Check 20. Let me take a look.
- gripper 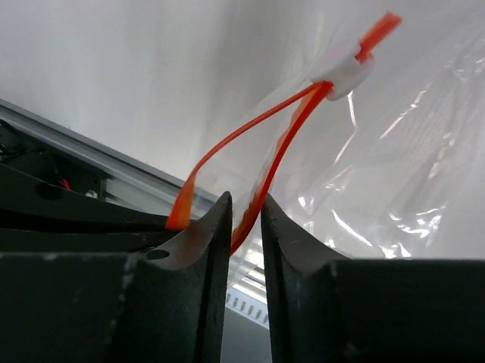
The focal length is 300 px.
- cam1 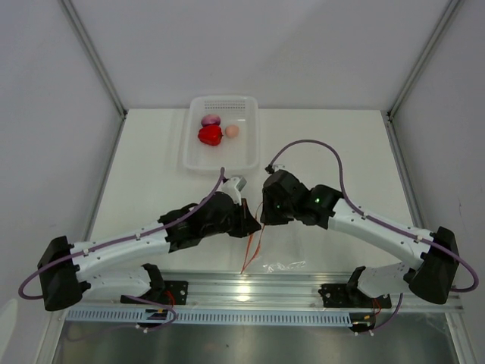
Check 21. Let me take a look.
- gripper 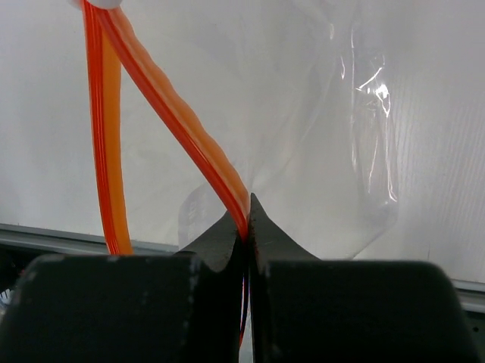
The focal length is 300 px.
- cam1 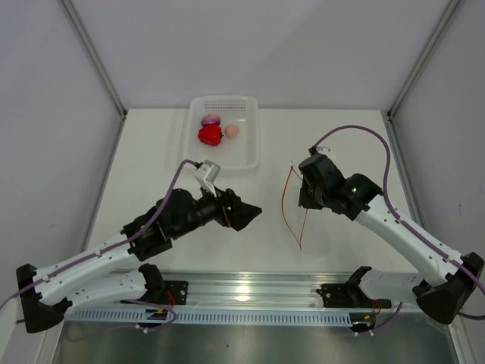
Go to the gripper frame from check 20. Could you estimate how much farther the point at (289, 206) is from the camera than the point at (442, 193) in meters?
0.059
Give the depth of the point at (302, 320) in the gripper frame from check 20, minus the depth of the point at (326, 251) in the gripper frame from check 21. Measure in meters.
-0.304
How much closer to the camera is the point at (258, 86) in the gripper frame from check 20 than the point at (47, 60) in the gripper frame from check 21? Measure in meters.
0.082
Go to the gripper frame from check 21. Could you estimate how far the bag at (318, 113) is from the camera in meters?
0.317
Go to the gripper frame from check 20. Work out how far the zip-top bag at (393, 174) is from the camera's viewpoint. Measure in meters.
0.270
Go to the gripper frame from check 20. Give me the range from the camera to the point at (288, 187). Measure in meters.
0.312
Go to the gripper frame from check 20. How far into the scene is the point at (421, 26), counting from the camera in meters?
0.224
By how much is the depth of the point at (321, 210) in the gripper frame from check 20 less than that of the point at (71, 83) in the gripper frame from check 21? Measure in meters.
0.062
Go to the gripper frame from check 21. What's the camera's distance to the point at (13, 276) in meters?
0.466
